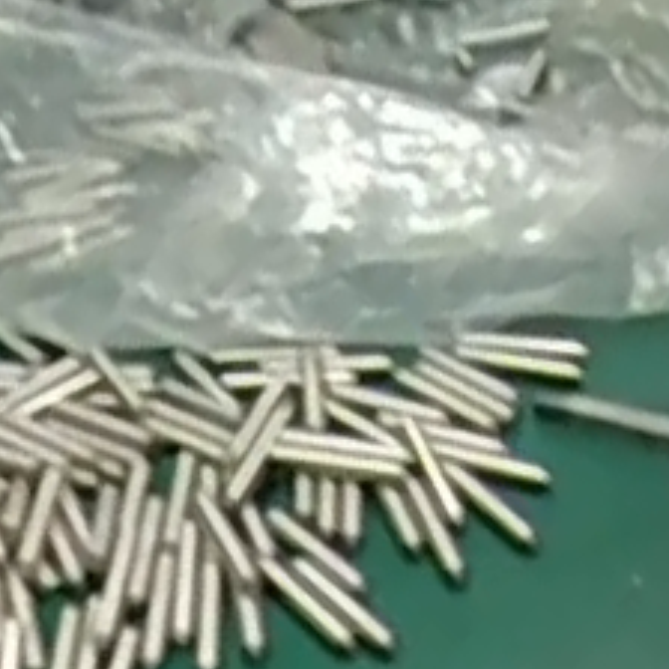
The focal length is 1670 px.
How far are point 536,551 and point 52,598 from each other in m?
0.156

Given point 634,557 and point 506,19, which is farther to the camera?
point 506,19

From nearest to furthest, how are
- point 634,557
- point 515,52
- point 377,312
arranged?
point 634,557
point 377,312
point 515,52

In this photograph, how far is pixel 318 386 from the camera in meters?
0.616

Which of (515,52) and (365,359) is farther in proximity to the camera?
(515,52)

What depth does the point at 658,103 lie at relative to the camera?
0.759 meters

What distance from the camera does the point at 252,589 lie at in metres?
0.527

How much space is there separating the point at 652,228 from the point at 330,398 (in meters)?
0.145

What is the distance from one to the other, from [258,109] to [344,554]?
18.5cm

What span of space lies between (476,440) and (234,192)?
134mm

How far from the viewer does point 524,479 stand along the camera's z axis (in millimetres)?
558

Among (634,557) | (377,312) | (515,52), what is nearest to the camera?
(634,557)

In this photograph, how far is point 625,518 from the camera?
538mm

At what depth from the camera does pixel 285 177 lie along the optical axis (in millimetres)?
615

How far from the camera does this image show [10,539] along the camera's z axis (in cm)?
56.0

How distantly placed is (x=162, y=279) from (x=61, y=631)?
17.9 cm

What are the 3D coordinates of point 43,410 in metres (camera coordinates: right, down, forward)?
(-0.106, 0.028, 0.618)

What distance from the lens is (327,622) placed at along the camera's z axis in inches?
20.29

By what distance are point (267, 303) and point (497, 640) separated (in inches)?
6.78

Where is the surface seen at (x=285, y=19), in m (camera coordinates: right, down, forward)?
(-0.026, -0.168, 0.895)

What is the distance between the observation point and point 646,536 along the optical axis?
1.739 feet

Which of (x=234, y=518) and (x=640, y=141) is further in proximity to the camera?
(x=640, y=141)

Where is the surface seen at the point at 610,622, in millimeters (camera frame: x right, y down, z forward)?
(83, 87, 502)
